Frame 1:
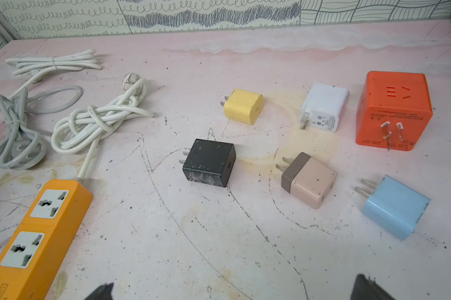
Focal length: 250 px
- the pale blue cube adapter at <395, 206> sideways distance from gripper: 5.9 inches right
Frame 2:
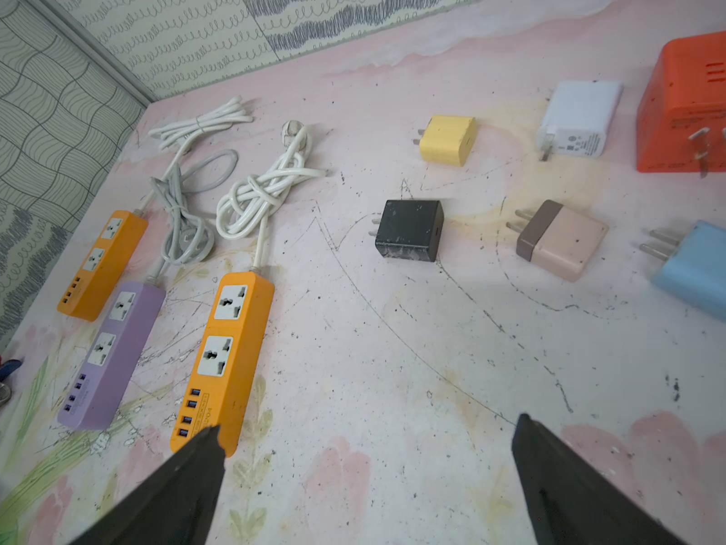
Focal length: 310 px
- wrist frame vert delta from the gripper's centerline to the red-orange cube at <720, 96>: 3.6 inches up
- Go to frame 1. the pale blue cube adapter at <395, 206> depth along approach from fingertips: 4.9 inches
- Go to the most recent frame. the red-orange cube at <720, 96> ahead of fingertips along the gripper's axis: 5.7 inches
